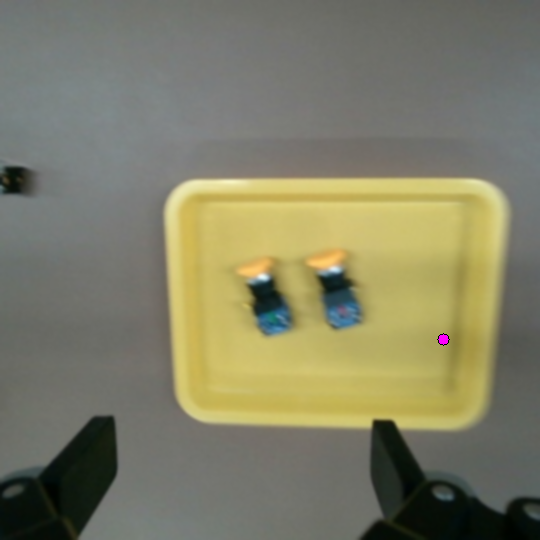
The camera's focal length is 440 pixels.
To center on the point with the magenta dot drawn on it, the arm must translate right.
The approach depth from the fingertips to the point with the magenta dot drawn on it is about 30cm.
